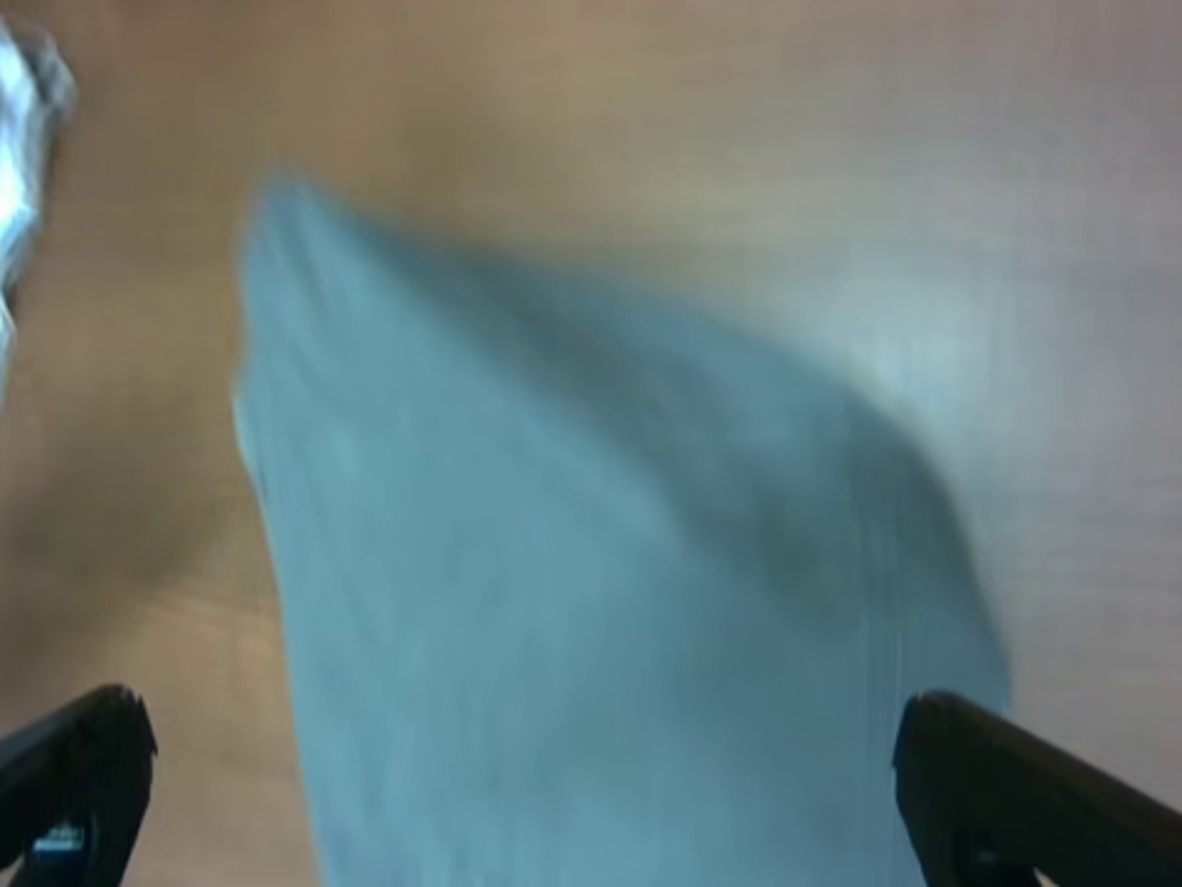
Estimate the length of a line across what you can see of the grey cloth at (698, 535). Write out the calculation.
Actual size ≈ 33.6 cm
Opposite edges: (269, 535), (959, 535)
Apparent size = 959 − 269 = 690 px
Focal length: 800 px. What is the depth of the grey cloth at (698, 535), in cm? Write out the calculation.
Depth = focal length × actual size / apparent size = 800 × 33.6 / 690 = 39.0 cm
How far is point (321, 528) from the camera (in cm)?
42.7
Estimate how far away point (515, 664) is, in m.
0.384
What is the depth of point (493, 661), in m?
0.388
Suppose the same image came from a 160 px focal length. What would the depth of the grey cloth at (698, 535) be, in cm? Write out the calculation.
Depth = focal length × actual size / apparent size = 160 × 33.6 / 690 = 7.8 cm
